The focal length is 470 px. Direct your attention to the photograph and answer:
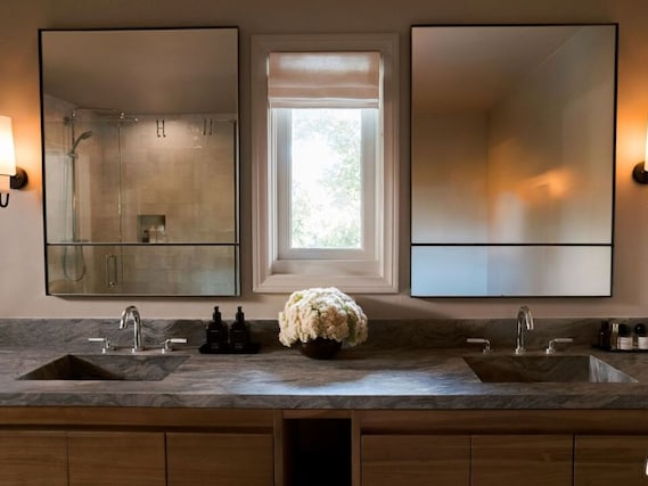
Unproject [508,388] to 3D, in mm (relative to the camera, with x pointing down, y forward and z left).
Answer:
(435, 1396, -551)

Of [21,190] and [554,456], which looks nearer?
[554,456]

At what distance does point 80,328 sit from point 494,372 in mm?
1693

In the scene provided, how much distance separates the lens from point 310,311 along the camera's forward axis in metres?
1.69

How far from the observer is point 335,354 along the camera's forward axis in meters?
1.77

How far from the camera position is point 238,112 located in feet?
6.38

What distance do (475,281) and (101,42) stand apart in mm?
1815

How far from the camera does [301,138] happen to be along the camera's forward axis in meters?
2.06

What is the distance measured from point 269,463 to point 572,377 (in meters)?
1.18

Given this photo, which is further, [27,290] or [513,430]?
[27,290]

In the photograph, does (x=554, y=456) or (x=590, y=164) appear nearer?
(x=554, y=456)

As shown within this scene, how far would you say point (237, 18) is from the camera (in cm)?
193

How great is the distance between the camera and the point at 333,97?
6.34 feet

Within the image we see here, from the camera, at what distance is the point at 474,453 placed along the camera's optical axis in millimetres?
1371

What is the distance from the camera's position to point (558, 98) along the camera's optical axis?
1886mm

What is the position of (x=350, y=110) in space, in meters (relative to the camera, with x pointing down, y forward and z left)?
(-0.57, 2.05, -0.11)

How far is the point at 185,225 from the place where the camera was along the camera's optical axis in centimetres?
198

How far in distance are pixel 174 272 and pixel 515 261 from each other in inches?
55.5

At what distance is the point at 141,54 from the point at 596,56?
1.83 m

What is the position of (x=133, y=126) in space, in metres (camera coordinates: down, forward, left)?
(-0.48, 1.97, 0.78)

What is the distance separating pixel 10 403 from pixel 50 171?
978 mm
